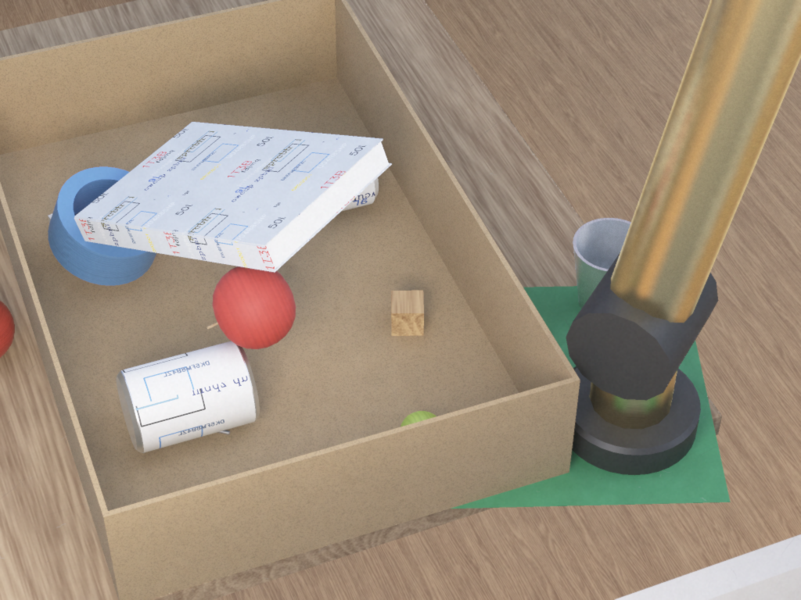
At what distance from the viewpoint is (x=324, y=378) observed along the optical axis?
1.55 m

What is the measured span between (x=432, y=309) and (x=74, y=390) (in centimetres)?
34.3

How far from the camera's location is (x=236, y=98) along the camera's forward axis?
1.83 m

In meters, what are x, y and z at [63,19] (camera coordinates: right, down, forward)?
(-0.387, -0.323, 1.946)

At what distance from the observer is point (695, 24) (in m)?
3.50

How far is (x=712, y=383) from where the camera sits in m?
2.79

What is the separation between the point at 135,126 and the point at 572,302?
1.693 ft

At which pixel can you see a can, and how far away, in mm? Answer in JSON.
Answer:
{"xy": [188, 396], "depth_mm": 1443}

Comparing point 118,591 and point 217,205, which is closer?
point 118,591

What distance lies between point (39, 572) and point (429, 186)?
526mm

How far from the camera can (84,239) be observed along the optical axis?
157.2 centimetres

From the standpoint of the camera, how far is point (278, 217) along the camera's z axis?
4.714 ft

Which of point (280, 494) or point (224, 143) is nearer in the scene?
point (280, 494)

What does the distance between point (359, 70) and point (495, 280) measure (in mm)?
359

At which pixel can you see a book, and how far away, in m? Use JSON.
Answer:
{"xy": [234, 194], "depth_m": 1.498}

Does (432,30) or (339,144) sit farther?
(432,30)

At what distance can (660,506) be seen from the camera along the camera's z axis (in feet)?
8.57

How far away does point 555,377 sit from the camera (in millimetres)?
1434

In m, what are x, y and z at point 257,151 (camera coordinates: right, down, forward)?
(-0.131, -0.136, 1.555)
